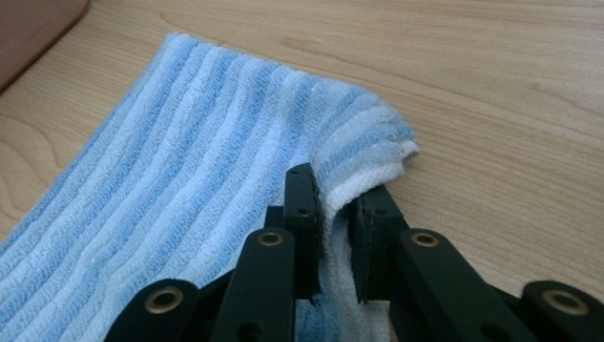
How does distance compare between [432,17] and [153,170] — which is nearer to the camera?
[153,170]

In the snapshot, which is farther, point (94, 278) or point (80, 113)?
point (80, 113)

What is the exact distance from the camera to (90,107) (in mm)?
165

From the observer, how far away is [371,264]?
7.3 centimetres

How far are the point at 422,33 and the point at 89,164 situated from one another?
6.52 inches

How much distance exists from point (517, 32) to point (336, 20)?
0.281 feet

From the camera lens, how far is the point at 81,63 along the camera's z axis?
0.184 metres

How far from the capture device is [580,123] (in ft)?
0.381

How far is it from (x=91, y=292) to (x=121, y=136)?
0.230 ft

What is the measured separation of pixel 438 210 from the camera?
109 mm

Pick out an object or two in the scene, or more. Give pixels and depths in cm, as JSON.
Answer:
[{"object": "towel", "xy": [369, 164], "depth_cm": 8.7}]

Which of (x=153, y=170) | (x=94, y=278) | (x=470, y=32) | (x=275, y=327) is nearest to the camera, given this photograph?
(x=275, y=327)

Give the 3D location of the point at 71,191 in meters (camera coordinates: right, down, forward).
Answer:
(-0.094, 0.009, 0.126)

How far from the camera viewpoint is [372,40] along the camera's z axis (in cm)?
15.4

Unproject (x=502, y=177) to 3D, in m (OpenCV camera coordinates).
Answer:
(0.072, 0.002, 0.111)

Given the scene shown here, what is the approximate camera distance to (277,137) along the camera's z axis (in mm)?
118

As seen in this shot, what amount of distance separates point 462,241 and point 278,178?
65mm

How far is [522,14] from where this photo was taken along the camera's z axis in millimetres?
146
